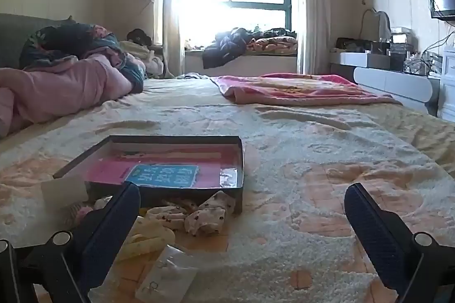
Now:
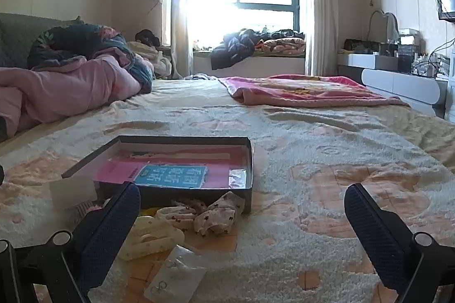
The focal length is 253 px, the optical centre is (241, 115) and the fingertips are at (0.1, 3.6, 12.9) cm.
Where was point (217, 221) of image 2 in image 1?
[207, 221]
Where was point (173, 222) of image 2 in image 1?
[164, 222]
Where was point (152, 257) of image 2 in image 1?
[143, 258]
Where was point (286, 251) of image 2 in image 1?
[277, 251]
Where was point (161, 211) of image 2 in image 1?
[151, 211]
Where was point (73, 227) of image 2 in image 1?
[67, 227]
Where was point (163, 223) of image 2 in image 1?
[154, 223]
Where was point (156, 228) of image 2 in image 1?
[147, 228]
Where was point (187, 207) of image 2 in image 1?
[178, 206]
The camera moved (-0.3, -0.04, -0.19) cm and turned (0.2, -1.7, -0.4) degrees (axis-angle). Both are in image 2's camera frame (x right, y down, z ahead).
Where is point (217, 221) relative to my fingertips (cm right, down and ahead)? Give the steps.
Match in image 1: (207, 221)
Lens distortion: small
With the camera's turn undone = (207, 221) rotated by (-0.2, 1.7, 0.4) degrees = (214, 221)
Shift in x = 214 - 217 = -3 px, too small to triangulate
Depth ≈ 24.2 cm
Right of the camera ≈ -2.5 cm
Down from the camera ≈ 10.9 cm
From the fingertips = (right, down, depth) - fingertips = (-2.5, 10.9, 24.2) - (0.1, 3.6, 12.9) = (-2.6, 7.3, 11.3) cm
Would closing now pinch that exact spot? no
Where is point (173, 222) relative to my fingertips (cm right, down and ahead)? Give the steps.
Match in image 1: (164, 222)
Lens distortion: too large to triangulate
Depth ≈ 24.3 cm
Right of the camera ≈ -7.1 cm
Down from the camera ≈ 11.3 cm
From the fingertips = (right, down, depth) - fingertips = (-7.1, 11.3, 24.3) - (0.1, 3.6, 12.9) = (-7.2, 7.7, 11.4) cm
Would closing now pinch that exact spot? no
